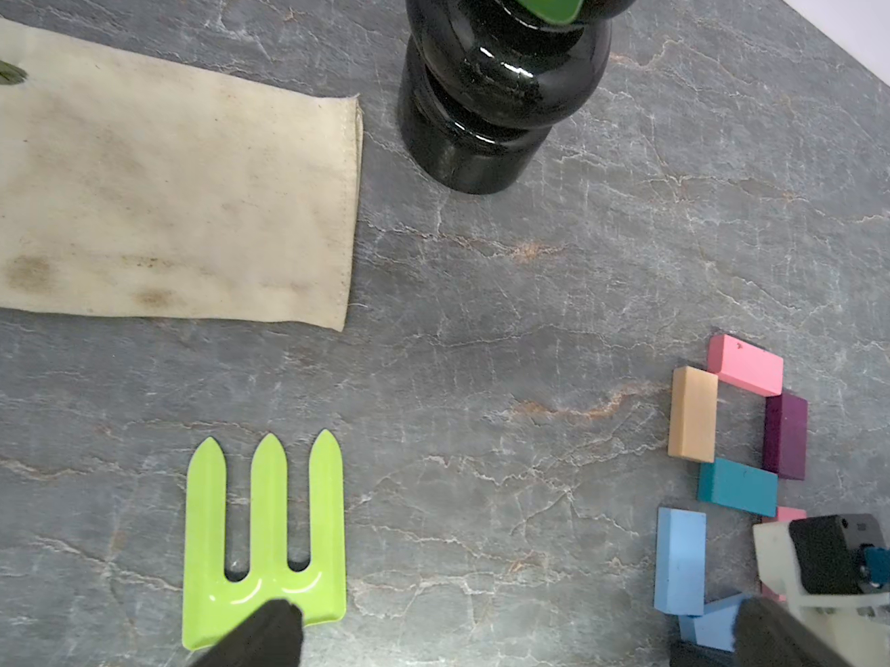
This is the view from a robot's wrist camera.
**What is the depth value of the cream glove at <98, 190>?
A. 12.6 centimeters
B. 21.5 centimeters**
B

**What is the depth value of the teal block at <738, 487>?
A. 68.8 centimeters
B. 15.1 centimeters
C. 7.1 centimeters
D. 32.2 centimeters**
D

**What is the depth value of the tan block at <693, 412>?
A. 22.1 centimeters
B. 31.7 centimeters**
B

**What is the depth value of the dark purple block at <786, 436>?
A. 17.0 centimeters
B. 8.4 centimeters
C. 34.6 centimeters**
C

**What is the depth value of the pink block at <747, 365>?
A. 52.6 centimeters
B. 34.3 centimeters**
B

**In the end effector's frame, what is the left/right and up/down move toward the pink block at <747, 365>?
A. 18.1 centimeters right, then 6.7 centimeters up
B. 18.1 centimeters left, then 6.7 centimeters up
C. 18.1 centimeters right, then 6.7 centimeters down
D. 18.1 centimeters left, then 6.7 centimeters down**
C

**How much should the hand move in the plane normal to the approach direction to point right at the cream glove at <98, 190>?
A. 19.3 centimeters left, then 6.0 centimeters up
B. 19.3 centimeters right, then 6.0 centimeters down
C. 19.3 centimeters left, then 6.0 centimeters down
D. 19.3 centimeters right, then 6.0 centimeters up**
A

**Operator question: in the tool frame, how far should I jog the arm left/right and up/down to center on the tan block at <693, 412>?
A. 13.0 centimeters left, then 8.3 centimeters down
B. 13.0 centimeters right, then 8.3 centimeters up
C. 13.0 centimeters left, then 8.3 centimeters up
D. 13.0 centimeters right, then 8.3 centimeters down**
D

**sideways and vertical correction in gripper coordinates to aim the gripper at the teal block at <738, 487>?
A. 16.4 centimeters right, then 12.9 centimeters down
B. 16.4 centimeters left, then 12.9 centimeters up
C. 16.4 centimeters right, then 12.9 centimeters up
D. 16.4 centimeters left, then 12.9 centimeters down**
A

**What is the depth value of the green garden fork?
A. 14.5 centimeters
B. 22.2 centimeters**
B

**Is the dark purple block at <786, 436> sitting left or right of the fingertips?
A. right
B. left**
A

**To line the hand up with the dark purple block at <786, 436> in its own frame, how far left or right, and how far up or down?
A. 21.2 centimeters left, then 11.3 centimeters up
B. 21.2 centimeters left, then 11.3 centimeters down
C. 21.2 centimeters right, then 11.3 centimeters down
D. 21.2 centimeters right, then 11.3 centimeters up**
C

